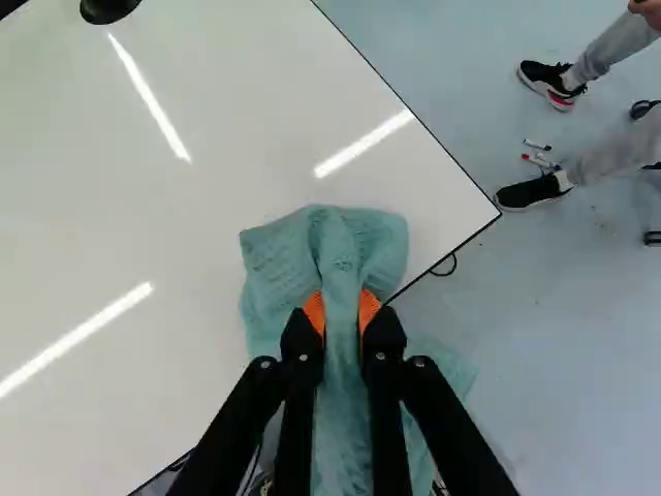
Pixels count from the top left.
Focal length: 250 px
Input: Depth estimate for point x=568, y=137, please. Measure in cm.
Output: I'd say 112.4 cm.
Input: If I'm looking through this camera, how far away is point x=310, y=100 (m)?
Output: I'd say 0.268 m.
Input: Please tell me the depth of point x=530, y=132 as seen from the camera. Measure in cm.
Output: That's 112.9 cm.
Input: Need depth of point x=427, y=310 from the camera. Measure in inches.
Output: About 39.3 in.
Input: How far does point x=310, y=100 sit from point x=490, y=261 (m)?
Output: Somewhere around 1.022 m.
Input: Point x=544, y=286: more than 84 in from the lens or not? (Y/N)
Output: N
